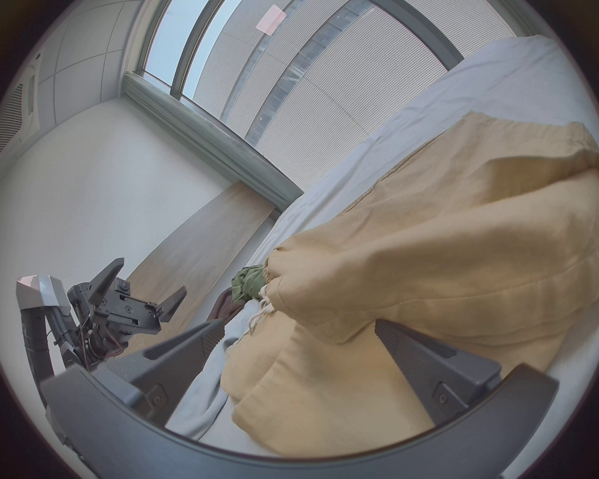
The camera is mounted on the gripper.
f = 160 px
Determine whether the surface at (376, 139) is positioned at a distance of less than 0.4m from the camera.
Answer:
no
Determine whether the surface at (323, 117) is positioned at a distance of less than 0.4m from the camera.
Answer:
no
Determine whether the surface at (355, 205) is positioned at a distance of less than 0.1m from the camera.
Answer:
no
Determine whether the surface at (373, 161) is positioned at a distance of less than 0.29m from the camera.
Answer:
no
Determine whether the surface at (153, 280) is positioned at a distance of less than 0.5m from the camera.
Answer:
no
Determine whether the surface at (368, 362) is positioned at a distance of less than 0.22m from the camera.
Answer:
yes
